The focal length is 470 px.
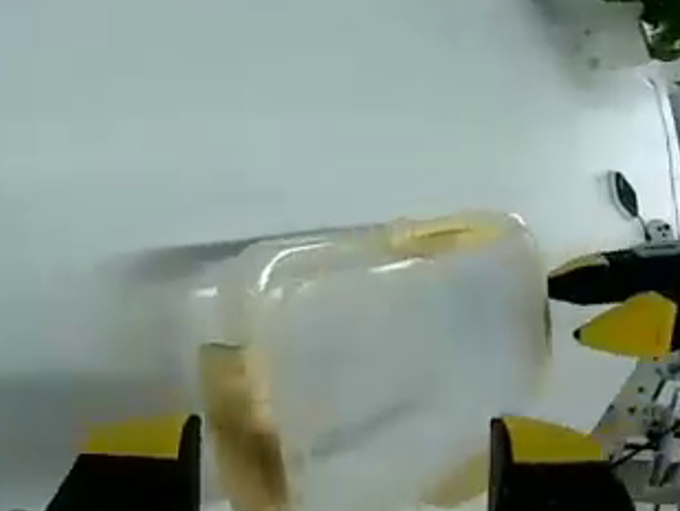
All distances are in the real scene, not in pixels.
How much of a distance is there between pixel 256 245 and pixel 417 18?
207 mm

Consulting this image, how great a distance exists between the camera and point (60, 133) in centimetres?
15.1

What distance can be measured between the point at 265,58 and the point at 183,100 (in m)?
0.05

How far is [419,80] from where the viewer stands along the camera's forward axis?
0.954ft

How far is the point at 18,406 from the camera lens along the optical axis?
13.6cm

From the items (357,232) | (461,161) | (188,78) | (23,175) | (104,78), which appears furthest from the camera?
(461,161)

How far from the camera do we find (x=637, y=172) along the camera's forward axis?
0.66m

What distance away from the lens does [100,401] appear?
6.18 inches

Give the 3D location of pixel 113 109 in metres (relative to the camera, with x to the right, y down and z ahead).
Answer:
(-0.092, -0.057, 0.166)

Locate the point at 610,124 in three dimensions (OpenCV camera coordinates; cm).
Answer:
(40.1, -18.4, 58.5)

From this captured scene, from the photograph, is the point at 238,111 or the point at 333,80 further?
the point at 333,80

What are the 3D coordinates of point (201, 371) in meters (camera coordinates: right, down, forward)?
(-0.057, 0.049, 0.184)

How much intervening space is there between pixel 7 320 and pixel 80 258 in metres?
0.04

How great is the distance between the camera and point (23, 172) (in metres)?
0.14

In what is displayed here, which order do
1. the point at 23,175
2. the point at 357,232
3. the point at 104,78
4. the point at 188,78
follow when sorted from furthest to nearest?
the point at 357,232, the point at 188,78, the point at 104,78, the point at 23,175

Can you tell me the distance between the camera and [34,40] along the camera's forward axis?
14.2cm

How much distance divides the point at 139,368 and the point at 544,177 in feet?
1.23

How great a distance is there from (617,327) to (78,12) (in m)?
0.27

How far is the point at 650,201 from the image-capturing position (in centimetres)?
71.0

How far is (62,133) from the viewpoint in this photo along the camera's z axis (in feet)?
0.50

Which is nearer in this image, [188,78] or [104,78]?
[104,78]

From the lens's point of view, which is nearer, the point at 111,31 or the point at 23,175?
the point at 23,175
